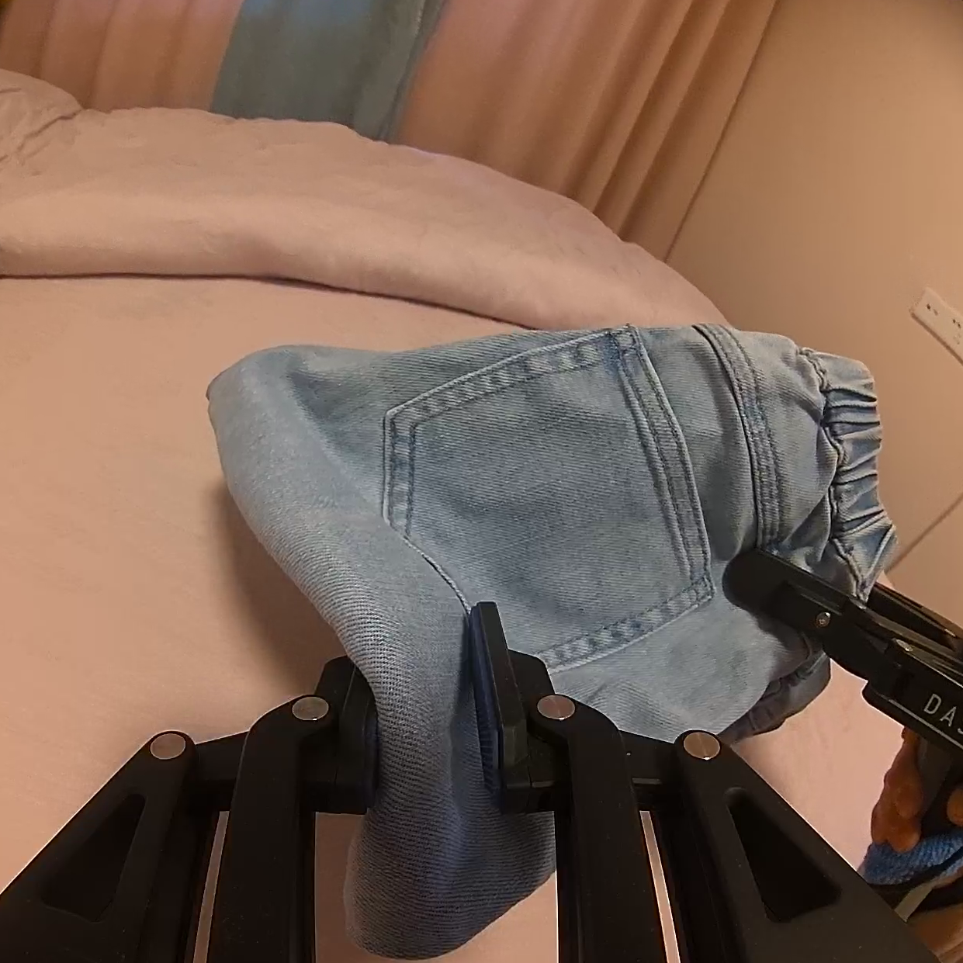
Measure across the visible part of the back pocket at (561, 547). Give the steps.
Physical span ≈ 10.2 cm
Edge pixels: (489, 365), (604, 654)
Span in the image = √((604 − 489)² + (654 − 365)²) = 311 px
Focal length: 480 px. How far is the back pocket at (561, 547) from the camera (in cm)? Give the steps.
Distance = focal length × physical span ÷ span in the image = 480 × 10.2 ÷ 311 = 15.7 cm
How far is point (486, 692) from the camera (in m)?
0.087
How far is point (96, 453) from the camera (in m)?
0.234
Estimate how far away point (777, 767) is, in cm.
21.7
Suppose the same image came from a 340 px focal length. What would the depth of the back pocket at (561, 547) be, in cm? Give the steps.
Distance = focal length × physical span ÷ span in the image = 340 × 10.2 ÷ 311 = 11.2 cm
